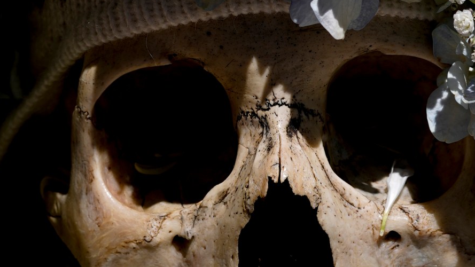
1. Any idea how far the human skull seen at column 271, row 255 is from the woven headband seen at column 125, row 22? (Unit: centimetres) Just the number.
8.0
